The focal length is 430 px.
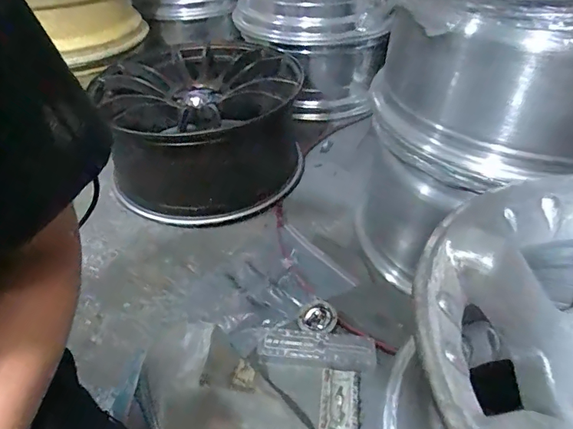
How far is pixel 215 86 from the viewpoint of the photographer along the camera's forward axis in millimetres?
1007

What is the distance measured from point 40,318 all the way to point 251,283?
535 mm

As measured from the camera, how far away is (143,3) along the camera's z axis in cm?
124.2

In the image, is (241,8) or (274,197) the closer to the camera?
(274,197)

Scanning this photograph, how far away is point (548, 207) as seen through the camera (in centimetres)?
42.3

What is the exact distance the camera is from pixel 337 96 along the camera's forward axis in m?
1.24

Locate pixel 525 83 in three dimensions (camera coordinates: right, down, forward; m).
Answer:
(0.277, -0.153, 0.530)

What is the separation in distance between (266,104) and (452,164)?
44.4 centimetres

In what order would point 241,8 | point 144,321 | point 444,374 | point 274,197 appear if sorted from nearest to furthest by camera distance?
point 444,374 < point 144,321 < point 274,197 < point 241,8

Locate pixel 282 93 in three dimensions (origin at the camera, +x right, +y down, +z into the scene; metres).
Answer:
(-0.009, -0.257, 0.924)

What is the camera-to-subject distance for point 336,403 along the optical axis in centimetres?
64.1

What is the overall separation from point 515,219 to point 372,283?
0.42m

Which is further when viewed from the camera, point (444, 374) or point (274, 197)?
point (274, 197)

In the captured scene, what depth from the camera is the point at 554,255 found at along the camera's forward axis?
457 millimetres

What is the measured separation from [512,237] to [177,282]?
59.0cm

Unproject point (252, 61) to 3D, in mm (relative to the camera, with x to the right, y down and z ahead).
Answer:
(-86, -386, 1091)

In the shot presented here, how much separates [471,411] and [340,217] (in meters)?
0.72

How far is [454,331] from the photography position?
1.039ft

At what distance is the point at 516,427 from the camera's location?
0.857 feet

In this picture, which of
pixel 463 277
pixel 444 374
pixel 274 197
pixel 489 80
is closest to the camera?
pixel 444 374

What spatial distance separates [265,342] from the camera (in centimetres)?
69.2

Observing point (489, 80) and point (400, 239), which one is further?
point (400, 239)

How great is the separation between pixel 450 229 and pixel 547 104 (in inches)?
10.38
